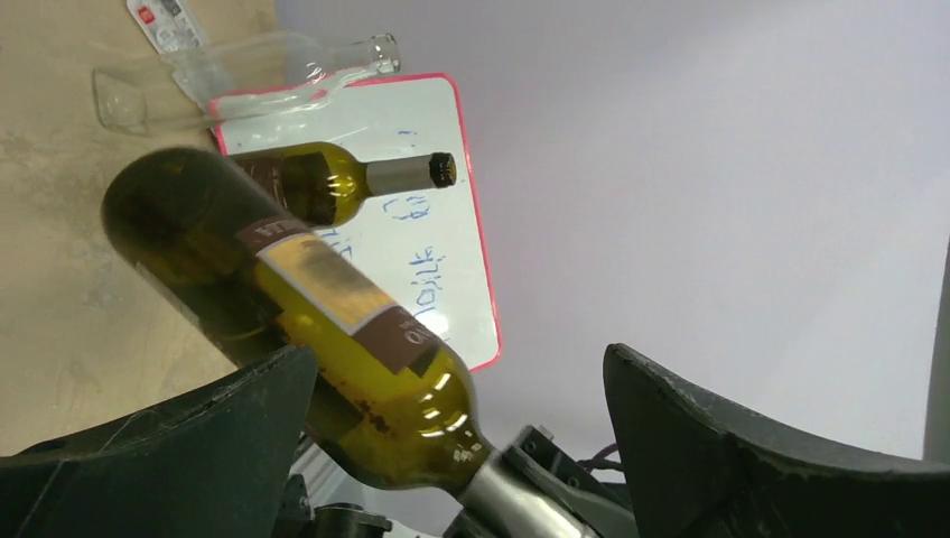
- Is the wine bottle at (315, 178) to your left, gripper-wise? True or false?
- True.
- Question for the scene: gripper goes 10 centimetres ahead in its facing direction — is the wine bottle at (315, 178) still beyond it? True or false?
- True.
